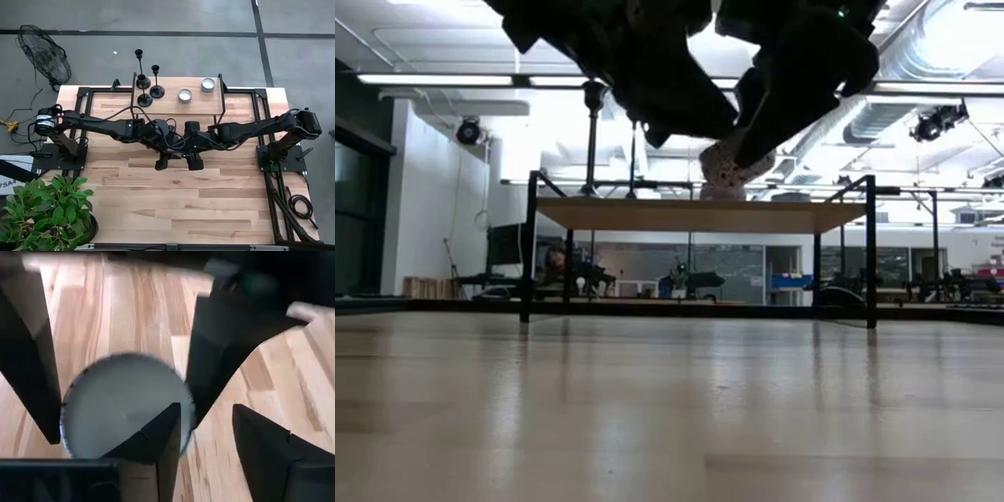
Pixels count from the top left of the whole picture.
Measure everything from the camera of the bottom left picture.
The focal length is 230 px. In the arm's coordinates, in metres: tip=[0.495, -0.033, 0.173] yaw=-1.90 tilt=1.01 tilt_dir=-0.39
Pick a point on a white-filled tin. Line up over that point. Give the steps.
White-filled tin: at (119, 402)
Where the gripper would land: (182, 488)
Offset right in the image ≈ -0.041 m
Offset up in the image ≈ 0.001 m
Image right, in the arm's axes = (cos(yaw), sin(yaw)) = (cos(-1.90), sin(-1.90)) = (-0.323, -0.946)
Image up, in the arm's axes = (-sin(yaw), cos(yaw)) = (0.946, -0.323)
Move = offset right × image right + offset up × image up = -0.041 × (-0.323, -0.946) + 0.001 × (0.946, -0.323) = (0.014, 0.038) m
Target = tip + move = (0.495, -0.033) + (0.014, 0.038) = (0.509, 0.005) m
Length of the move = √(0.014² + 0.038²) = 0.040 m
Already lined up (within 0.02 m)? 0.040 ≥ 0.02, so no
